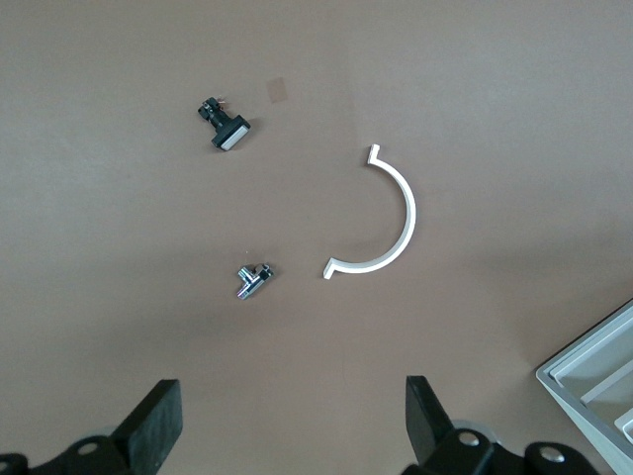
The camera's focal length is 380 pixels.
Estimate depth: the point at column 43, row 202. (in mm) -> 533 millimetres.
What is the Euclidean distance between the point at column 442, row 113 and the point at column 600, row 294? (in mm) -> 361 millimetres.
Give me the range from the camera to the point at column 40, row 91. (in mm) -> 505 millimetres.
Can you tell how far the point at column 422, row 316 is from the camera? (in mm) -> 571 millimetres.
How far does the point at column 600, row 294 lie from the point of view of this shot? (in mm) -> 566 millimetres.
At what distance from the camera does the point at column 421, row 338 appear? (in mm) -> 578 millimetres.
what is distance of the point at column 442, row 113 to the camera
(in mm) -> 516 millimetres.
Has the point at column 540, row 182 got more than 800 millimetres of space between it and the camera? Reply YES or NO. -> NO.
